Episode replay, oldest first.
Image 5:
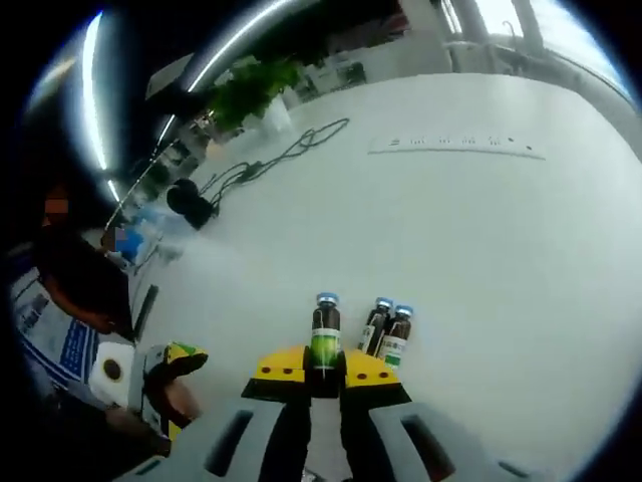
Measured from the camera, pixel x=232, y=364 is 0.20 m away.
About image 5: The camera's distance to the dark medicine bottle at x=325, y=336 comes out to 0.11 m.
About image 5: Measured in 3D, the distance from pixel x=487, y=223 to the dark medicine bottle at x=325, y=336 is 0.18 m.
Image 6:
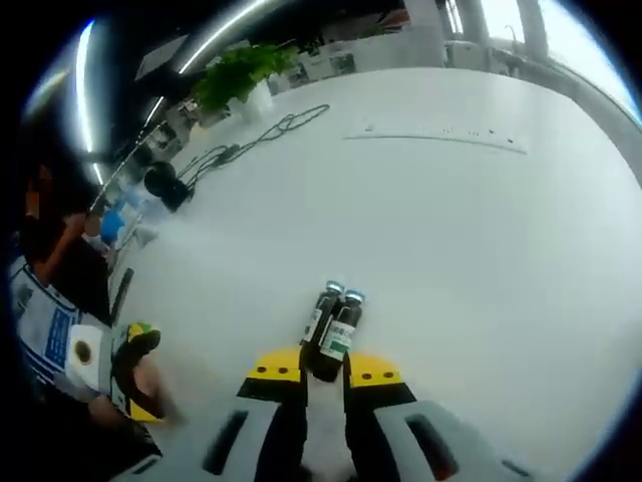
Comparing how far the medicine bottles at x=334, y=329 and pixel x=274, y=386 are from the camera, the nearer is pixel x=274, y=386.
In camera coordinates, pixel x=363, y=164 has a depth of 0.25 m.
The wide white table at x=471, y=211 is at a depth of 0.17 m.
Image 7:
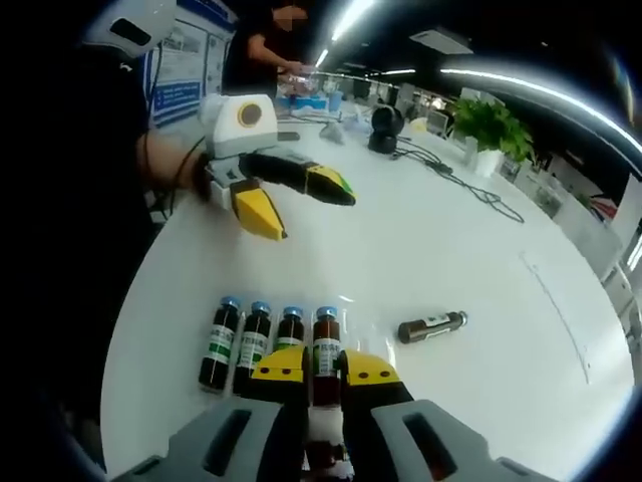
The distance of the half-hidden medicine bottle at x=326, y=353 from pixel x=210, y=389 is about 0.09 m.
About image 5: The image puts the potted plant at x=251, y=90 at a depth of 0.50 m.
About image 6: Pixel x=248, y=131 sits 0.56 m from the camera.
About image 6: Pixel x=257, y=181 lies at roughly 0.33 m from the camera.
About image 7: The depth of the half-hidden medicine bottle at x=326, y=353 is 0.10 m.
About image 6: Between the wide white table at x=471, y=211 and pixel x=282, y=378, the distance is 0.20 m.
